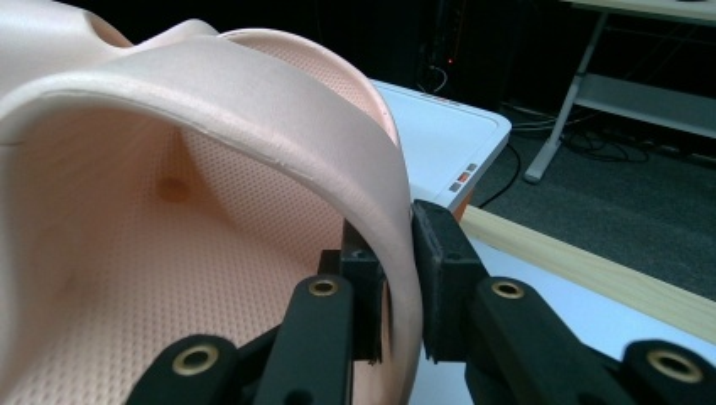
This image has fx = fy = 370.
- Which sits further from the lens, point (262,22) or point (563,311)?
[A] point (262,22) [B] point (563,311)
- [A] point (262,22)
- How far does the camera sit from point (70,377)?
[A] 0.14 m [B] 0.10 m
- [B] 0.10 m
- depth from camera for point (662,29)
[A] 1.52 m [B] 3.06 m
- [A] 1.52 m
